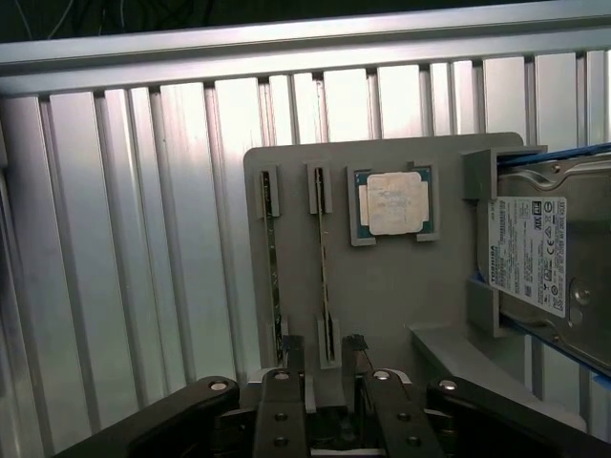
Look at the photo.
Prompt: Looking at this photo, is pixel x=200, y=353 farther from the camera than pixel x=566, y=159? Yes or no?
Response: Yes.

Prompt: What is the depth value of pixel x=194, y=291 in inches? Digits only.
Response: 11.3

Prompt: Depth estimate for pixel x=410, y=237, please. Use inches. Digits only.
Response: 11.0

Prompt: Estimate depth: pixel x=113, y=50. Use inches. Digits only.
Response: 10.5

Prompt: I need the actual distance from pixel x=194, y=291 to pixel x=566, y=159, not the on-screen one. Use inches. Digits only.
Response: 9.9

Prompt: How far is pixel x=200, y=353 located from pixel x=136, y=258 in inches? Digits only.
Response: 3.5

